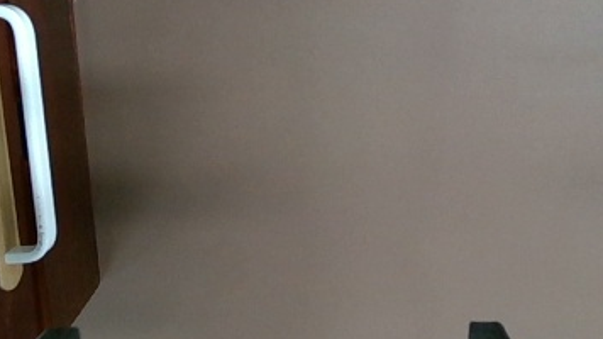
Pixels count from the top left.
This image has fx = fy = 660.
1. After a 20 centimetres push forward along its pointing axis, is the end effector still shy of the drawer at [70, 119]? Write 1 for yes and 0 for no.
1
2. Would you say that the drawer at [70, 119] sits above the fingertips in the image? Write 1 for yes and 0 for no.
1
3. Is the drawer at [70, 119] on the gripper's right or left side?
left
